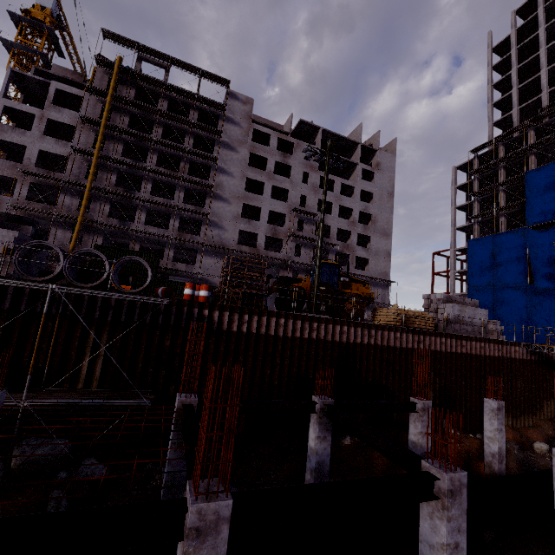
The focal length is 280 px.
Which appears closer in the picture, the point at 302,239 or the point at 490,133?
the point at 302,239

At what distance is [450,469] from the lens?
18.9 feet

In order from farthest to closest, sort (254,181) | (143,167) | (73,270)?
1. (254,181)
2. (143,167)
3. (73,270)

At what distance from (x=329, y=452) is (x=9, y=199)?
39733 mm

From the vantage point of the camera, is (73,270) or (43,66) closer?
(73,270)

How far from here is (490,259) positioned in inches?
1638

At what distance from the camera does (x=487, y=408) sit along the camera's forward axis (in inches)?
552

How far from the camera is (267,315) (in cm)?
1453

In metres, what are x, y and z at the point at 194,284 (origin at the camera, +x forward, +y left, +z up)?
(14.24, 4.25, -0.38)

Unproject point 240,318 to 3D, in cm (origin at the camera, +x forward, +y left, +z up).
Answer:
(1409, 187, -209)

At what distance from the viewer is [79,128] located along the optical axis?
3334 cm

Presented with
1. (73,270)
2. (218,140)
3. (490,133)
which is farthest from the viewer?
(490,133)

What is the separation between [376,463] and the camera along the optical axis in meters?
12.9

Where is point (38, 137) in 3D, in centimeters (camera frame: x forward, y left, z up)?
(3173, 2732, 1602)

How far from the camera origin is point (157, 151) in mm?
36375

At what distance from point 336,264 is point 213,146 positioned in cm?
3152

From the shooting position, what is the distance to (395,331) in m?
17.6

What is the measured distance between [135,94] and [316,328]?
42393 millimetres

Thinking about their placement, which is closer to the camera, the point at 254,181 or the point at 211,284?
the point at 211,284

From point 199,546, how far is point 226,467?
95 cm

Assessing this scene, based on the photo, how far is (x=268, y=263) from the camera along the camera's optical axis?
4056 centimetres

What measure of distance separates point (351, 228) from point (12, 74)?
4788 cm

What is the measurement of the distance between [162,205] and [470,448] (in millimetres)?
37206
